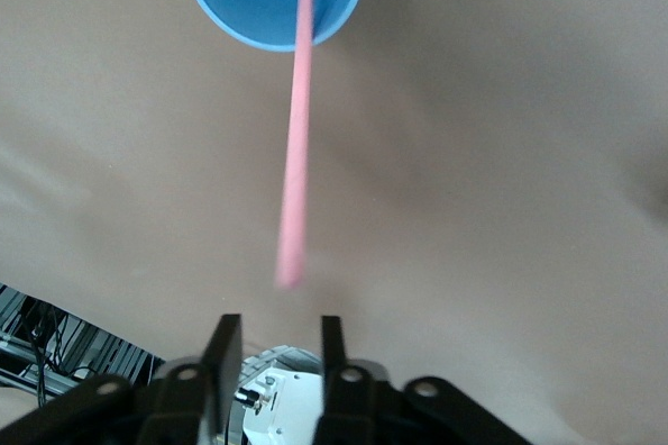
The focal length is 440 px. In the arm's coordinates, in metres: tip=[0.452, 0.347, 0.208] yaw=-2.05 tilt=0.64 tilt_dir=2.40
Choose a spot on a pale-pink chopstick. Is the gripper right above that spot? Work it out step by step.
Pale-pink chopstick: pixel (292, 230)
Spot straight below the gripper: (346, 73)
Error right in the picture ≈ -0.002 m
Error up in the picture ≈ 0.025 m, ignoring height (the point only appears below the landing spot because of the viewpoint)
Picture right, in the arm's axes = (cos(yaw), sin(yaw)) = (cos(-2.05), sin(-2.05)) = (-0.461, -0.887)
Picture up, in the arm's axes = (-sin(yaw), cos(yaw)) = (0.887, -0.461)
Move = error right × picture right + error up × picture up = -0.002 × (-0.461, -0.887) + 0.025 × (0.887, -0.461) = (0.023, -0.010) m
New position = tip + move = (0.452, 0.347) + (0.023, -0.010) = (0.475, 0.337) m
Length of the move = √(0.023² + (-0.010)²) = 0.025 m
Lined up (within 0.02 m)? 0.025 ≥ 0.02, so no
